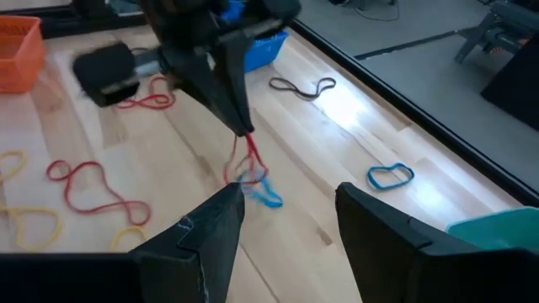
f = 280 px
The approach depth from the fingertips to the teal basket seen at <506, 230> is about 16.2 centimeters.
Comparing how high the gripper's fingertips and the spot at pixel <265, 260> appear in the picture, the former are higher.
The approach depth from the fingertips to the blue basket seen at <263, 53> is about 39.4 centimeters.
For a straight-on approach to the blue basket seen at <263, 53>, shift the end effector 2.0 centimeters to the left and 4.5 centimeters up.
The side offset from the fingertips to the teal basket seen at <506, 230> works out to 26.1 centimeters to the right.
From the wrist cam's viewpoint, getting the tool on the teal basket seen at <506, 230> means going down.
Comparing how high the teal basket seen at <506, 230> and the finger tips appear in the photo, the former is lower.
